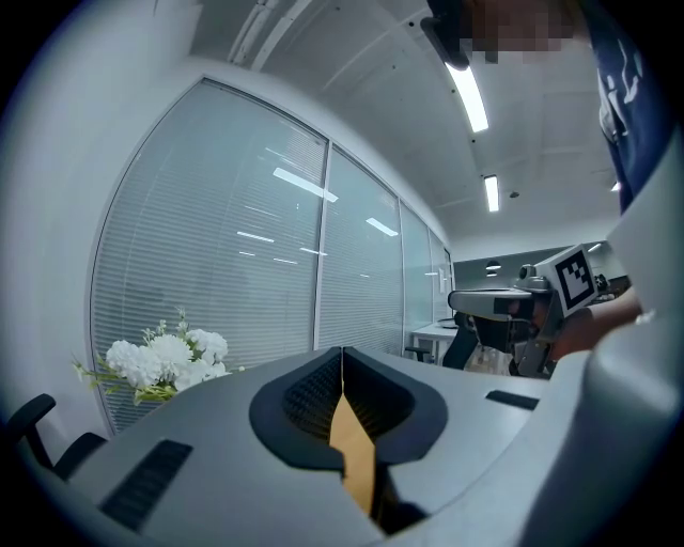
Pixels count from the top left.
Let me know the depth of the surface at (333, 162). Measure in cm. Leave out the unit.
112
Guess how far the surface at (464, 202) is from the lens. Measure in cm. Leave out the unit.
271
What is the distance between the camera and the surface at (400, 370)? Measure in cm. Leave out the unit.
7
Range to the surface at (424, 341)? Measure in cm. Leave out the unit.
175
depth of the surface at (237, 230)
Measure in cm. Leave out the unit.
65
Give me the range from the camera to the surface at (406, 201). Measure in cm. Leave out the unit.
195
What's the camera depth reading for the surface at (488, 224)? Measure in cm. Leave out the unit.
275
